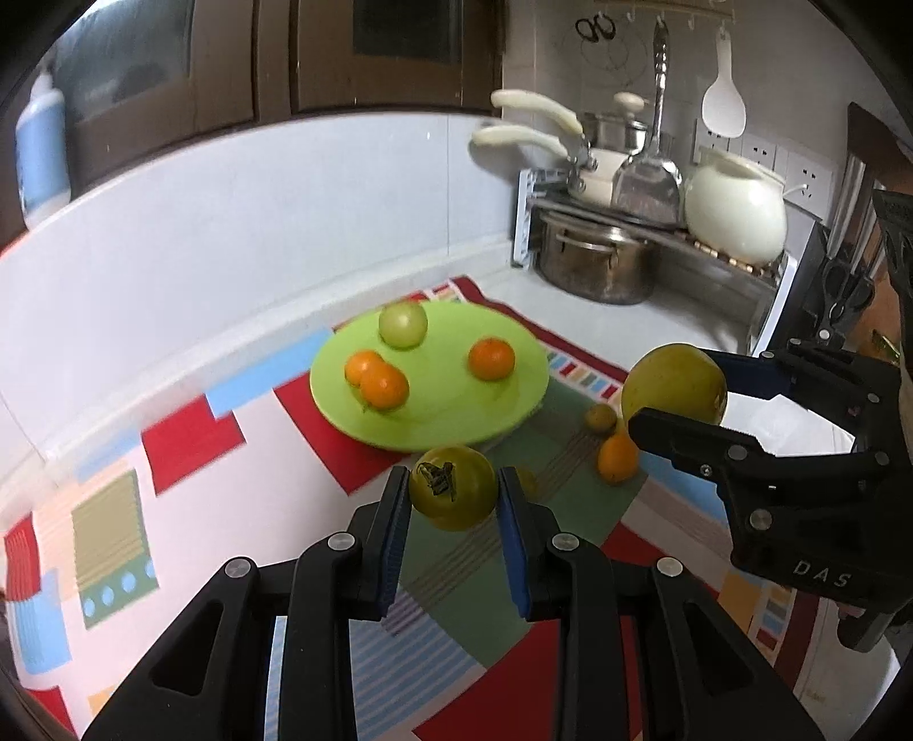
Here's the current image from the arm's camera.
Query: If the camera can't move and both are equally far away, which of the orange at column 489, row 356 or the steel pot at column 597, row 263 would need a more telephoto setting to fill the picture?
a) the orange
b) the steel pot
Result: a) the orange
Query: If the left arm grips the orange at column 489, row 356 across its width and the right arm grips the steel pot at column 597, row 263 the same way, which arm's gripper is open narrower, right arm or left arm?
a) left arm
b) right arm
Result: a) left arm
